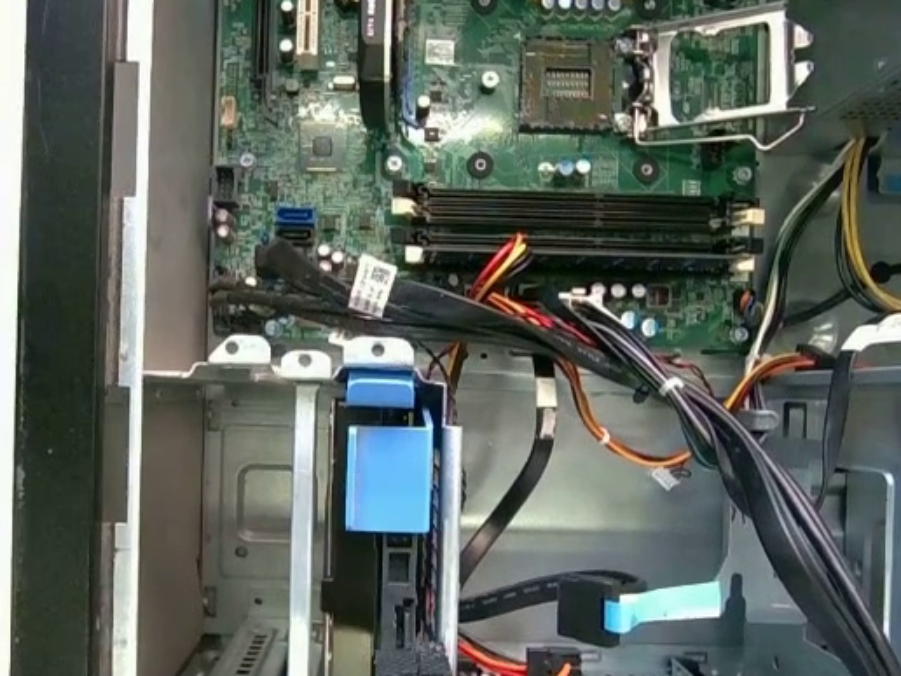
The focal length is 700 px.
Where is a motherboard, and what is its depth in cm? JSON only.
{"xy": [414, 117], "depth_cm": 30.8}
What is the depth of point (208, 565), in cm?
32.2
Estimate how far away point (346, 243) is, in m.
0.311
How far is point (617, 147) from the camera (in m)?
0.310
